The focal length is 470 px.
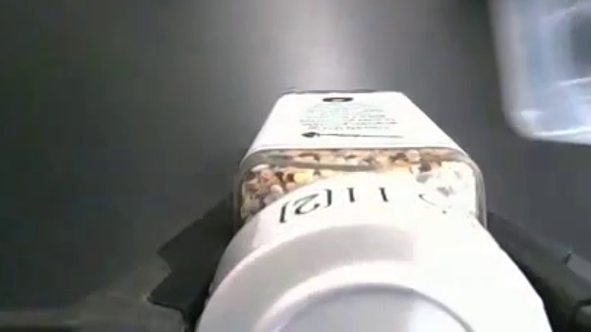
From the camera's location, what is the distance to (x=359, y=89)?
0.964 ft

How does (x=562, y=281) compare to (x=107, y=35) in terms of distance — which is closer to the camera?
(x=562, y=281)

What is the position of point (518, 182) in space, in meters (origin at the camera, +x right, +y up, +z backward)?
(0.145, -0.011, -0.305)

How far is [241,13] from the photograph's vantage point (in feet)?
0.94

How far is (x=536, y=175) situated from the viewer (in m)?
0.31

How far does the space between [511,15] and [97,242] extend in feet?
0.97

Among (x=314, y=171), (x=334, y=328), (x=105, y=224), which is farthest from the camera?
(x=105, y=224)

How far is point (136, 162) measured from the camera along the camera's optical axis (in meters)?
0.28

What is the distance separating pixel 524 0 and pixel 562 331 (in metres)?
0.28

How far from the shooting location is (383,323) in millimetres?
58

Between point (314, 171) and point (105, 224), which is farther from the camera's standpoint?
point (105, 224)

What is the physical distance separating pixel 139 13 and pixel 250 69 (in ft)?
0.24

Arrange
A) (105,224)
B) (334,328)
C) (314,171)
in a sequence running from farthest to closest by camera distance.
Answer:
(105,224) → (314,171) → (334,328)

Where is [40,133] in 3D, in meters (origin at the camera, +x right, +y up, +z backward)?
(-0.147, 0.019, -0.272)

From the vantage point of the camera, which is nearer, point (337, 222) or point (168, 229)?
point (337, 222)

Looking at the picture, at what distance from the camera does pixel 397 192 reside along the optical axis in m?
0.07

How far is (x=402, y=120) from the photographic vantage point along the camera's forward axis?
102 mm

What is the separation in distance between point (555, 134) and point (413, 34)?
112 mm

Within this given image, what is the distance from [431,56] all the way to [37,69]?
0.24 metres

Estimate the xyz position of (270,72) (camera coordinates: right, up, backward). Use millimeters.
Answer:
(-15, 58, -287)

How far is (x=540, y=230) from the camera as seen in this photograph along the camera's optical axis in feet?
1.01

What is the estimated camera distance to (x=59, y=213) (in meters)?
0.27

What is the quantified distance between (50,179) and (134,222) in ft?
0.18
